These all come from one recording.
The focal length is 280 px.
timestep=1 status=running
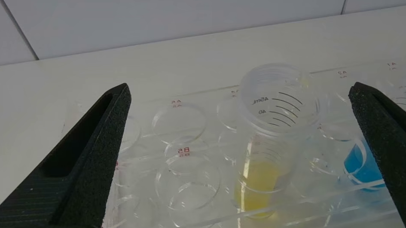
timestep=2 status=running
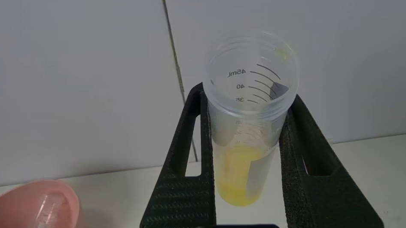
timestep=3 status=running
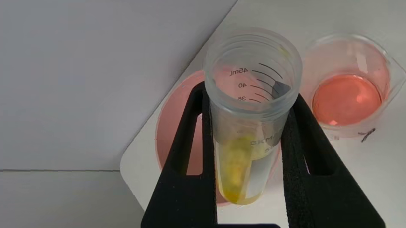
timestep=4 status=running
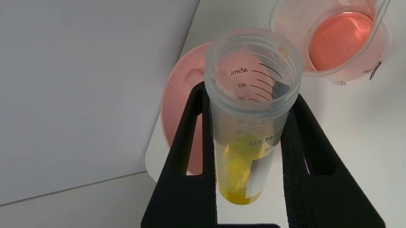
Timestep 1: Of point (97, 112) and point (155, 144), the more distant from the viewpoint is point (155, 144).
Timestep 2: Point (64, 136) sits 45 centimeters from the camera.
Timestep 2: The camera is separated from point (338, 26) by 35 centimeters.
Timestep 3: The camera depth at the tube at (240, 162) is 12 centimeters.
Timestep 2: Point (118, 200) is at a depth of 46 centimeters.
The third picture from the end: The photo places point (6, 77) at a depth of 38 centimeters.
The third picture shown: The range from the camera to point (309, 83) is 31 centimeters.
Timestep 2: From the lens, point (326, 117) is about 44 centimeters away.
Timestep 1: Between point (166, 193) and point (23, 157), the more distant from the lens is point (23, 157).
